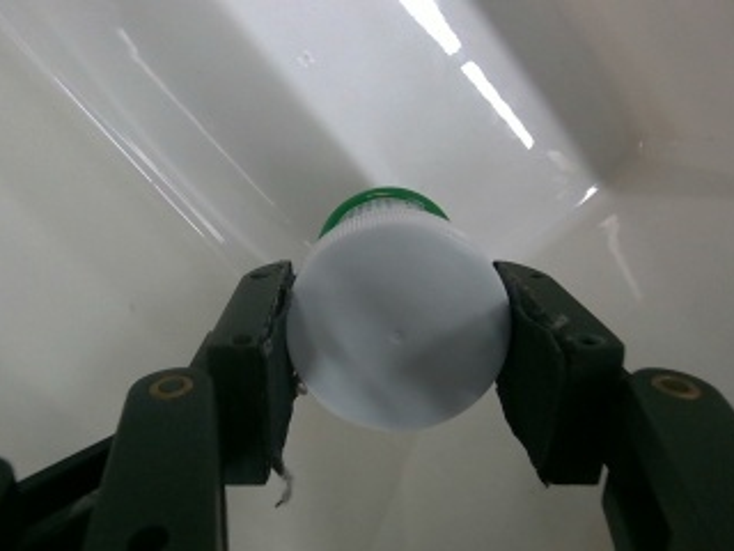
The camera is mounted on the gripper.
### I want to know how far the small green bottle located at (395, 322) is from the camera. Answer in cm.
9.3 cm.

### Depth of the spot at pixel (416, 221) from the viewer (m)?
0.090 m.

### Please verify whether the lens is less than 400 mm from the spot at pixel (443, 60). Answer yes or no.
Yes.

